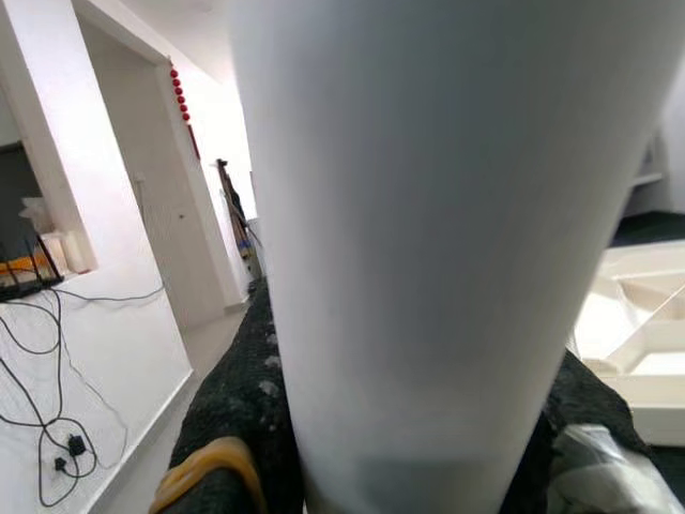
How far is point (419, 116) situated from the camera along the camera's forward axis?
4.1 cm

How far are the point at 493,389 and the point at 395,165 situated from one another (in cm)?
3.5

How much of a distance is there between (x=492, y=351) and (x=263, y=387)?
3.2cm

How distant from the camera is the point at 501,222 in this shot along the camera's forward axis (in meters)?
0.05

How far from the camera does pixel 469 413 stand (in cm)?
6.1

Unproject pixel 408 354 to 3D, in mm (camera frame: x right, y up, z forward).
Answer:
(8, -13, 55)

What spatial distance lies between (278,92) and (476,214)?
24mm

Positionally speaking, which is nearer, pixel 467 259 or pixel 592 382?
pixel 467 259

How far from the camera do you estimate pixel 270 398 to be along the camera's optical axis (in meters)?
0.06

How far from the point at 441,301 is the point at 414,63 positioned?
26 millimetres

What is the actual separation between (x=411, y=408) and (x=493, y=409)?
0.01 m

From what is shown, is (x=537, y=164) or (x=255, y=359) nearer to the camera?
(x=537, y=164)

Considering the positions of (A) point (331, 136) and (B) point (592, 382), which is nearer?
(A) point (331, 136)

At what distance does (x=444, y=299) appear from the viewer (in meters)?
0.05

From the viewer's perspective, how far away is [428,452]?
0.06 m

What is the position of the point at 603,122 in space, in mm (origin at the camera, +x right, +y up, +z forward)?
(26, 13, 43)

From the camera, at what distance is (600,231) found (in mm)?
51

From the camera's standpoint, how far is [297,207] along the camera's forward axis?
0.166 feet

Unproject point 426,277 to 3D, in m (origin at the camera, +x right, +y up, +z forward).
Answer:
(0.010, -0.003, 0.049)

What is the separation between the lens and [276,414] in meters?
0.06

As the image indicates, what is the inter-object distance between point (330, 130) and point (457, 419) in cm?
4.4
